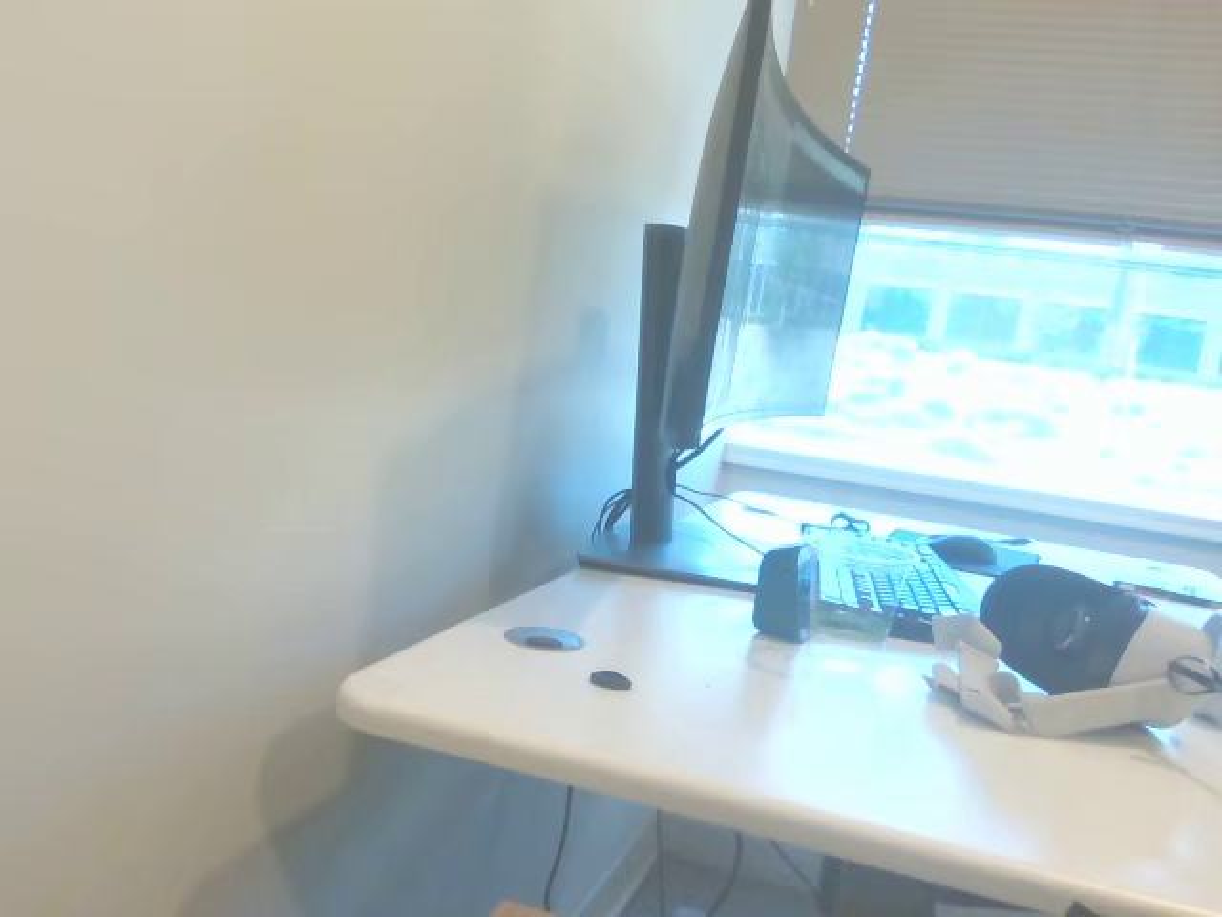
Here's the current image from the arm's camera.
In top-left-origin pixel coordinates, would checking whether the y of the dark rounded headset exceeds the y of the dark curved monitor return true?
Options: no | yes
yes
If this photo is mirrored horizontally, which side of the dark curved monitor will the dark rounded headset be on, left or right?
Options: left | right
left
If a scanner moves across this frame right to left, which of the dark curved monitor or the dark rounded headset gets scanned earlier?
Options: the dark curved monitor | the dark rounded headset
the dark rounded headset
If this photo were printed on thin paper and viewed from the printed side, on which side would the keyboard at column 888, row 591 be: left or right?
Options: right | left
right
